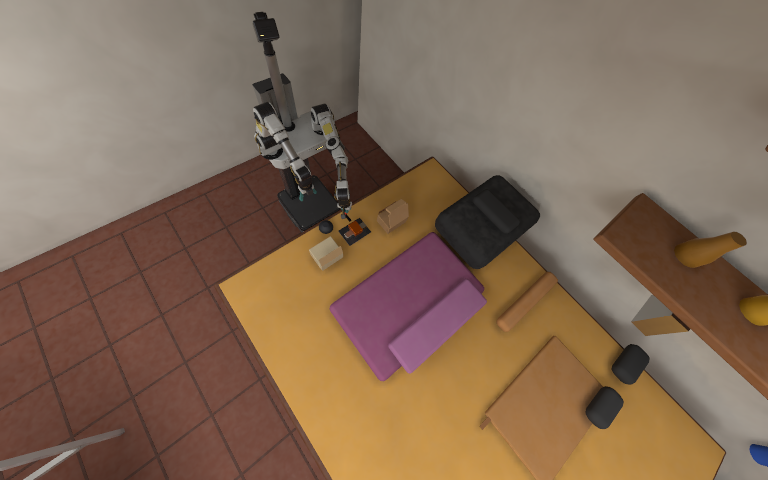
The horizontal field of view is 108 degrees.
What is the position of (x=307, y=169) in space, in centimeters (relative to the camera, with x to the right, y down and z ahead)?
(-37.6, -34.7, 137.1)

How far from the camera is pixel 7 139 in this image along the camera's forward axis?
5.323ft

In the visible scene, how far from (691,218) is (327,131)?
183.3cm

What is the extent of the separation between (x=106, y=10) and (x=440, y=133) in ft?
6.95

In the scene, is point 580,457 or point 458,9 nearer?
point 580,457

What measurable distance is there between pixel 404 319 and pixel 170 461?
1.84 metres

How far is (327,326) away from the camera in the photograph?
4.933 ft

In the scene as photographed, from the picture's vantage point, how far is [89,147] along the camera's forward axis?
190.6 cm

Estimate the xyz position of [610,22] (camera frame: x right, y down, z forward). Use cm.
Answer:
(92.9, -89.2, 114.3)

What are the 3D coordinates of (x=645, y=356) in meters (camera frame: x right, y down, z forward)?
(1.461, 0.651, 1.557)

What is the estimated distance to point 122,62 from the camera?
5.518ft

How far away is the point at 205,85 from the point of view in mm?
2067

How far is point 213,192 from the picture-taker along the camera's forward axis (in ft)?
8.71

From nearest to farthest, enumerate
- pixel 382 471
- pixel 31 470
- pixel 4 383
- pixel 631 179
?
pixel 382 471 → pixel 631 179 → pixel 31 470 → pixel 4 383

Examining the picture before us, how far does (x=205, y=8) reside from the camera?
1733 mm

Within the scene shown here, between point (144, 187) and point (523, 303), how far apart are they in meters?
3.06

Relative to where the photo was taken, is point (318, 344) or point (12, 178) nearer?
point (318, 344)

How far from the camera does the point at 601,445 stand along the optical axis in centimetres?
142.0

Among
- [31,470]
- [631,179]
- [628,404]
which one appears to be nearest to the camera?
[631,179]

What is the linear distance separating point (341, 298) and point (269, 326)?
0.40 m

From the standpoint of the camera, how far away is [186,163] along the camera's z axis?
2449 millimetres

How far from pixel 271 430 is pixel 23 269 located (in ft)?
7.66
